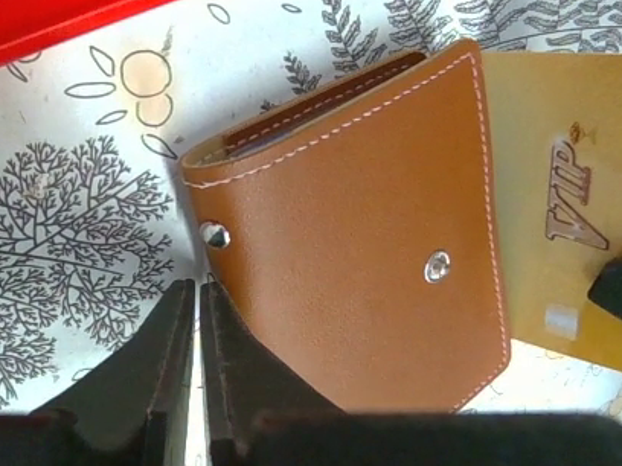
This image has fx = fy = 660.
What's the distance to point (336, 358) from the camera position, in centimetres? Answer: 16.0 centimetres
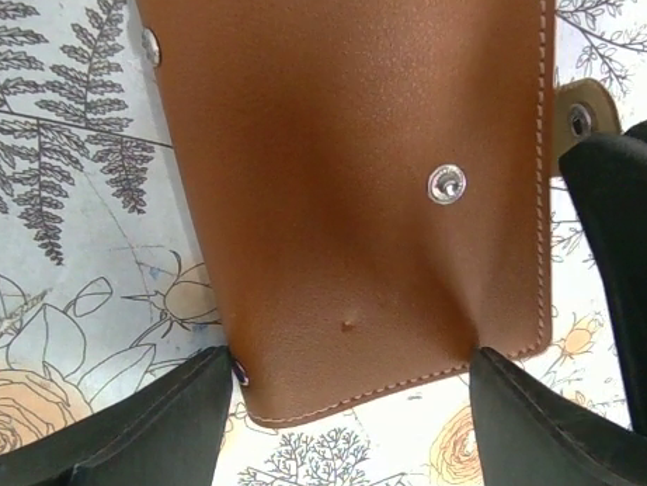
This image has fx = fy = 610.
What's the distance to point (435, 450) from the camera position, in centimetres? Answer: 19.6 centimetres
